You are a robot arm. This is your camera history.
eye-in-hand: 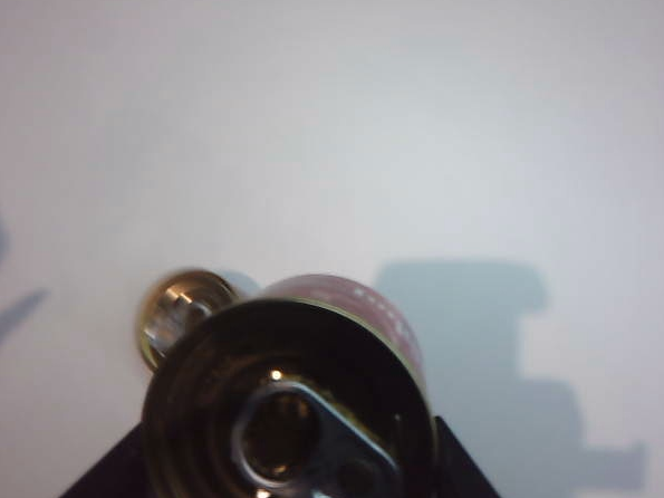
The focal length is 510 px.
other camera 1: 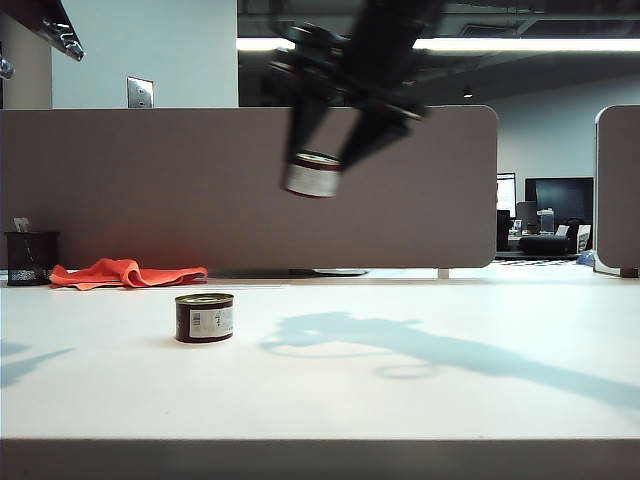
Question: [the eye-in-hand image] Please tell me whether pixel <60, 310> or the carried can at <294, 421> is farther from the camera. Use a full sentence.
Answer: Of pixel <60, 310> and the carried can at <294, 421>, the more distant from the viewpoint is pixel <60, 310>.

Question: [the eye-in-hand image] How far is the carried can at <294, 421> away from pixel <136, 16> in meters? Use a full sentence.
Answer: Between the carried can at <294, 421> and pixel <136, 16>, the distance is 0.345m.

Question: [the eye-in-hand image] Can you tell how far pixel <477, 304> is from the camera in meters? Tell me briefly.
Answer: The distance between the lens and pixel <477, 304> is 0.264m.

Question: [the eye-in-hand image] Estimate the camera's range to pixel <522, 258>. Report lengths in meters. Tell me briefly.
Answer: The depth at pixel <522, 258> is 0.265m.

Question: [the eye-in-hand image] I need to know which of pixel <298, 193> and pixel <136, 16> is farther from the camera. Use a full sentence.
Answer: Of pixel <298, 193> and pixel <136, 16>, the one with the larger depth is pixel <136, 16>.

